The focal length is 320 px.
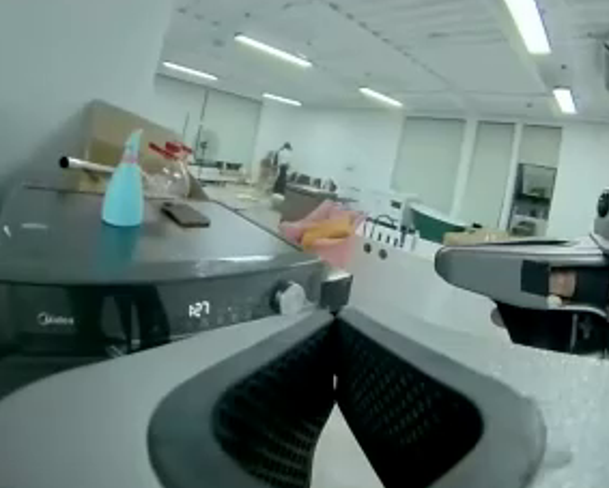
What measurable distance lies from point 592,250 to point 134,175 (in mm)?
741

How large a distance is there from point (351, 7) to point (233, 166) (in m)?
4.19

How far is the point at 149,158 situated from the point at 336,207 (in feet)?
8.80

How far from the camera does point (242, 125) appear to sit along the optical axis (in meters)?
6.15

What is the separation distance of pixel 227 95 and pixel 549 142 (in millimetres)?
6293

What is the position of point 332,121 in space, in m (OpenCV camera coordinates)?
(0.552, -2.455, 6.140)

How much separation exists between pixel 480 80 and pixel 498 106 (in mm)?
824

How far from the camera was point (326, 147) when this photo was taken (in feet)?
20.59

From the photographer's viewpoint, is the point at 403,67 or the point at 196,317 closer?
the point at 196,317

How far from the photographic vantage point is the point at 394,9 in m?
2.60

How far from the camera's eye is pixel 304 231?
344.2 cm

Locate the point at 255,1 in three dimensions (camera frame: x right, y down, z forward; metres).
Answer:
(-0.647, -2.754, 2.994)

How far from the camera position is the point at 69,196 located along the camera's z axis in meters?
0.74

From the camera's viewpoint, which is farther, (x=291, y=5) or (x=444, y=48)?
(x=444, y=48)

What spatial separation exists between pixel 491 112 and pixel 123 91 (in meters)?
5.75

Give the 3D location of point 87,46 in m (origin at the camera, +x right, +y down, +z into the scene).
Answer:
(-1.205, -0.961, 1.333)

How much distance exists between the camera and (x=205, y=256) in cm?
60.0

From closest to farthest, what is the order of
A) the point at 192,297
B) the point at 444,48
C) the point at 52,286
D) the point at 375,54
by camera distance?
1. the point at 52,286
2. the point at 192,297
3. the point at 444,48
4. the point at 375,54

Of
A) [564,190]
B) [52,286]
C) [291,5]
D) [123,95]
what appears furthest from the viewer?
[564,190]

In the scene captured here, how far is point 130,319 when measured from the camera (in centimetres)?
46.3

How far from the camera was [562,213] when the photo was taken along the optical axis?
451.3 centimetres

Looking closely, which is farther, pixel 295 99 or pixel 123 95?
pixel 295 99

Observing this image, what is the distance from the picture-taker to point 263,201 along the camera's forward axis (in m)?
6.32
